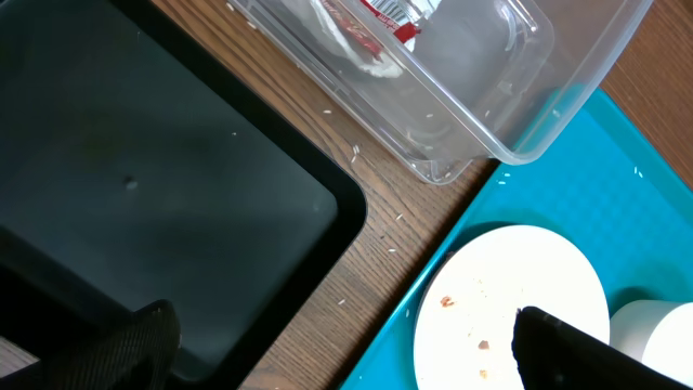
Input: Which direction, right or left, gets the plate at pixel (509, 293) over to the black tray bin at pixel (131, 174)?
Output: left
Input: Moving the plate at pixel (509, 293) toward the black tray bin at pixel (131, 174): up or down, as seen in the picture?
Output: up
